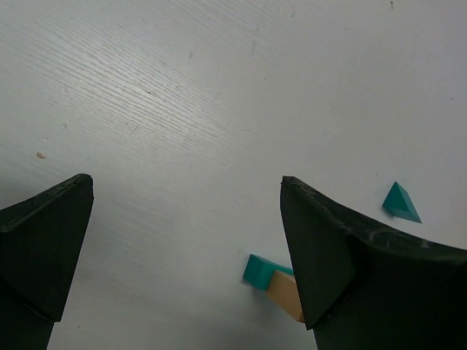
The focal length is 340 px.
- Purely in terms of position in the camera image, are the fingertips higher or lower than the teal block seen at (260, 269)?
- Higher
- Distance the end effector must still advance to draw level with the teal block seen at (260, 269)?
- 3.0 centimeters
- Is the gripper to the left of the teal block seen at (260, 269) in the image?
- Yes
